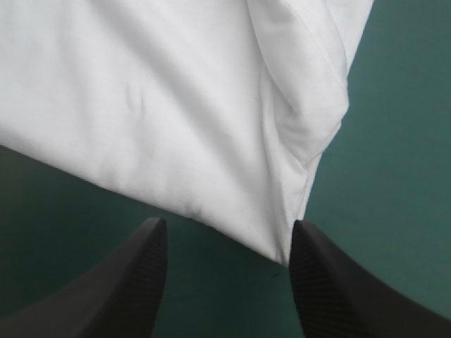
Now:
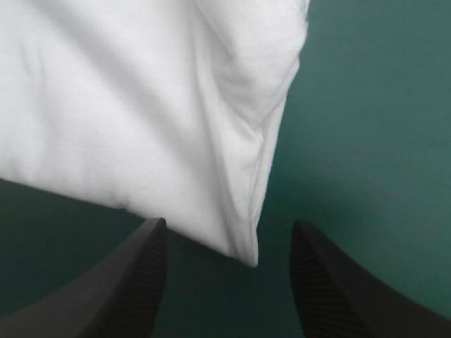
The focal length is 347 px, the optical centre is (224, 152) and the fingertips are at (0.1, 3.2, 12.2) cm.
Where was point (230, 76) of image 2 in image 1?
[291, 126]
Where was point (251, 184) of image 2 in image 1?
[297, 206]
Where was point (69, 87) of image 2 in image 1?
[162, 122]
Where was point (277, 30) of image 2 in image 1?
[330, 100]
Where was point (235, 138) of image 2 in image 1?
[290, 171]
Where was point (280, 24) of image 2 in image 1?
[333, 96]
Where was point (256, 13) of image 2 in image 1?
[317, 87]
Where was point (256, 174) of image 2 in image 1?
[302, 199]
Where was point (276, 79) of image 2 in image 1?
[325, 132]
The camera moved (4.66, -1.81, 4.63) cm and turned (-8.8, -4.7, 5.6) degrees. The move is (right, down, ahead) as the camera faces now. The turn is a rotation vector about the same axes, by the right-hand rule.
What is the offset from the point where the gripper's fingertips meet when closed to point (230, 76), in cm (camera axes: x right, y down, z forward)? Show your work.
In image 1: (291, 126)
Lens distortion: small
Without the rotation = (291, 126) rotated by (8.8, 4.7, -5.6) degrees = (318, 62)
Parallax in x = 318 - 230 = 88 px
Pixels from centre = 318 - 224 = 94 px
Depth = (focal length * move right - pixels from centre * move ahead) / parallax = (347 * 4.66 - 94 * 4.63) / 88 = (1617.02 - 435.22) / 88 = 1181.8 / 88 = 13.4 cm
Right of the camera = (x - centre x) * depth / focal length = (230 - 224) * 13.4 / 347 = 0.2 cm
Down from the camera = (y - centre y) * depth / focal length = (76 - 152) * 13.4 / 347 = -2.9 cm
Offset = (right, down, depth) - fingertips = (0.2, -2.9, 13.4) - (0.1, 3.2, 12.2) = (0.1, -6.1, 1.2) cm
Is that point where the fingertips would close? no
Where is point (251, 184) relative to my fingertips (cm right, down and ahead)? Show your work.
In image 1: (297, 206)
Lens distortion: small
Without the rotation = (297, 206) rotated by (8.8, 4.7, -5.6) degrees = (329, 144)
Parallax in x = 329 - 251 = 78 px
Pixels from centre = 329 - 224 = 105 px
Depth = (focal length * move right - pixels from centre * move ahead) / parallax = (347 * 4.66 - 105 * 4.63) / 78 = (1617.02 - 486.15) / 78 = 1130.87 / 78 = 14.5 cm
Right of the camera = (x - centre x) * depth / focal length = (251 - 224) * 14.5 / 347 = 1.1 cm
Down from the camera = (y - centre y) * depth / focal length = (184 - 152) * 14.5 / 347 = 1.3 cm
Offset = (right, down, depth) - fingertips = (1.1, 1.3, 14.5) - (0.1, 3.2, 12.2) = (1.0, -1.9, 2.3) cm
Is that point where the fingertips would close? no
